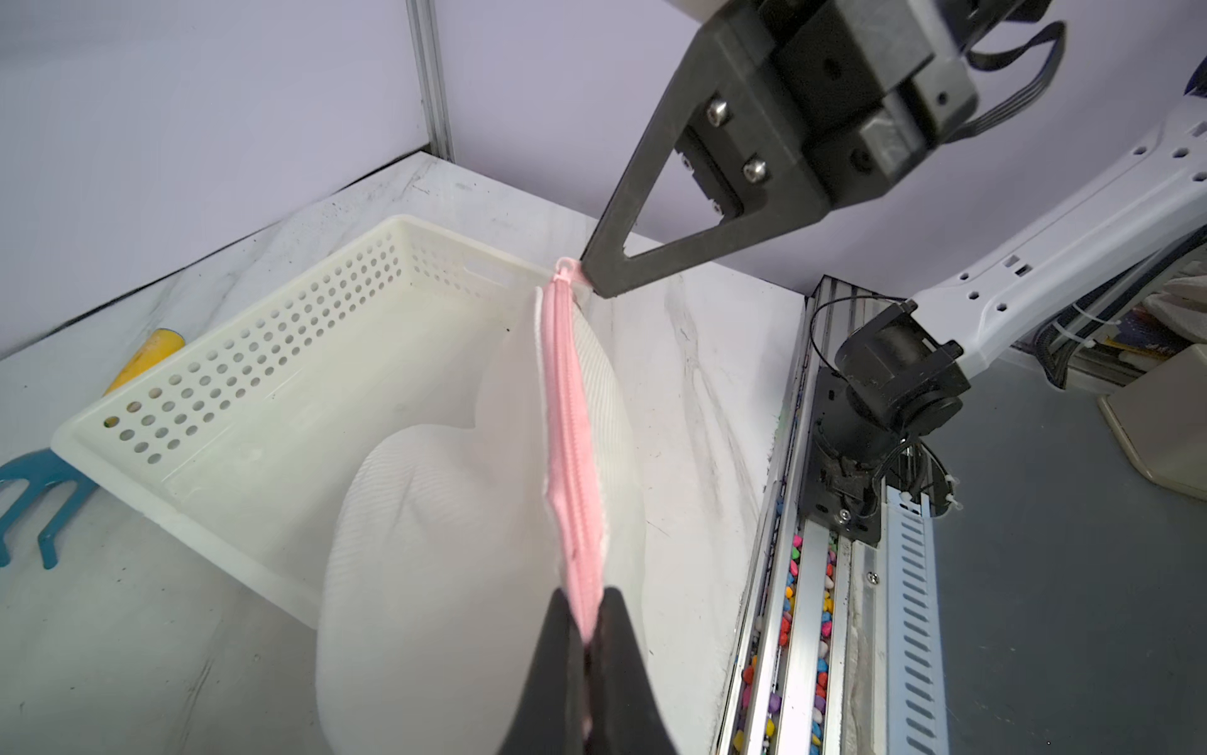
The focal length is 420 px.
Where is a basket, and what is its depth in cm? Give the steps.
Pixel: (232, 441)
Endpoints: (178, 538), (423, 221)
Span in the image = √((423 − 178)² + (538 − 221)²) = 401 px
True span ≈ 35.1 cm
Depth = focal length × true span / span in the image = 420 × 35.1 / 401 = 36.8 cm
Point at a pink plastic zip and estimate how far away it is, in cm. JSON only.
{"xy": [572, 491], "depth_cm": 8.6}
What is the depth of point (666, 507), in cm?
39.1
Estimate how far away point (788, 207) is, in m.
0.14
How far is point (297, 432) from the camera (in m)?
0.39
